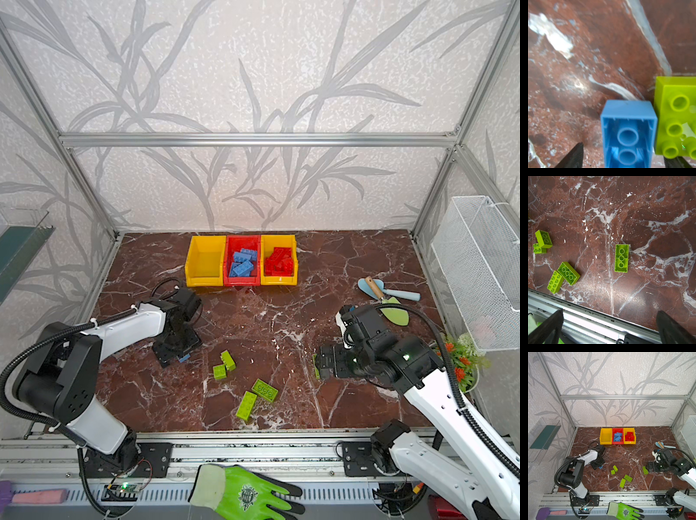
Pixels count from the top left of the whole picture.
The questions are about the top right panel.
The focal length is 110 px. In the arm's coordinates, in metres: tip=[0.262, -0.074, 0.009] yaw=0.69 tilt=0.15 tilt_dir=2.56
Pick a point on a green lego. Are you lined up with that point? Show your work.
Green lego: pixel (686, 118)
Going straight down, the gripper lands at: (621, 150)
Error right in the image ≈ 0.039 m
Error up in the image ≈ 0.041 m
Image right, in the arm's axes = (cos(yaw), sin(yaw)) = (cos(0.69), sin(0.69)) = (0.771, 0.637)
Image up, in the arm's axes = (-sin(yaw), cos(yaw)) = (-0.637, 0.771)
Move = error right * image right + error up * image up = 0.039 * (0.771, 0.637) + 0.041 * (-0.637, 0.771) = (0.004, 0.056) m
Target = tip + move = (0.262, -0.074) + (0.004, 0.056) = (0.266, -0.018) m
Distance to move = sqrt(0.004^2 + 0.056^2) = 0.056 m
Lined up (within 0.02 m)? 0.056 >= 0.02, so no
